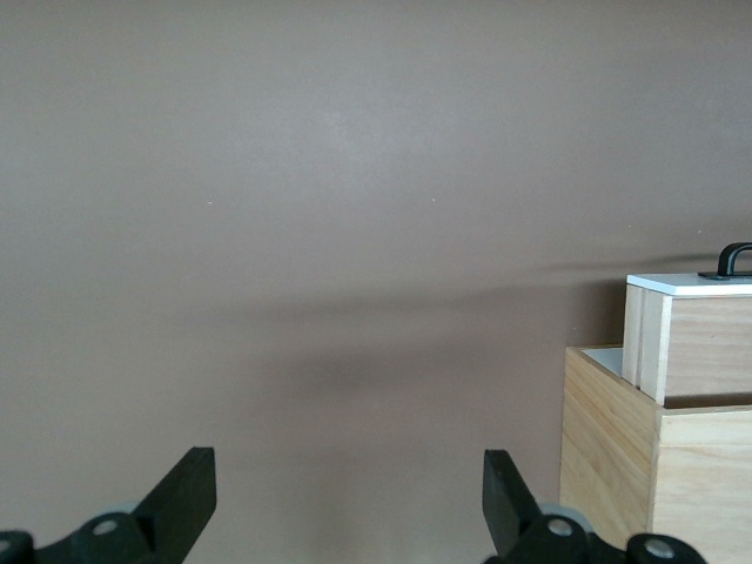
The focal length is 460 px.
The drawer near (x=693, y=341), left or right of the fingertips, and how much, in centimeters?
30.5cm to the right

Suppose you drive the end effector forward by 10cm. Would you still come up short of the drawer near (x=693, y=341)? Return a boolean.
true

